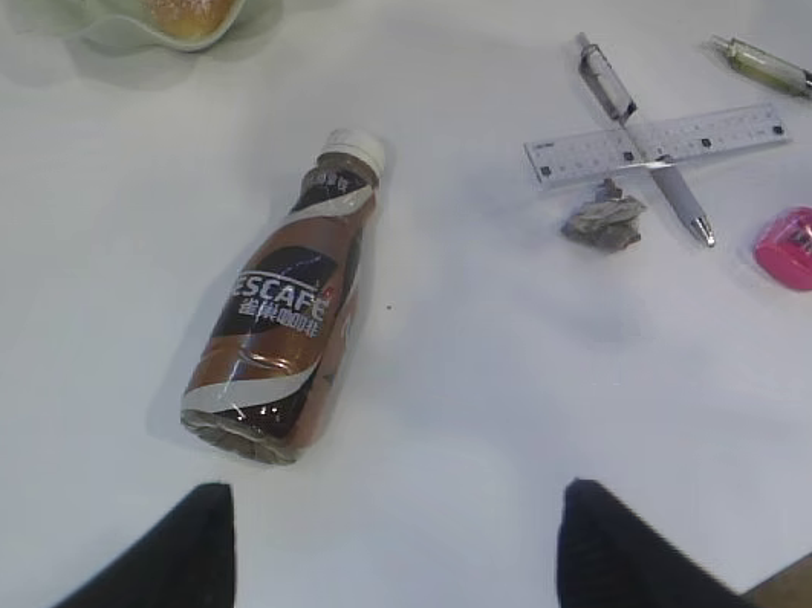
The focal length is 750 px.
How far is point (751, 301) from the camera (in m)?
0.392
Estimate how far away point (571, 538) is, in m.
0.111
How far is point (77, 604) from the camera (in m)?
0.082
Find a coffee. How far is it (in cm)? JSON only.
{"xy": [286, 301], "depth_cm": 31.9}
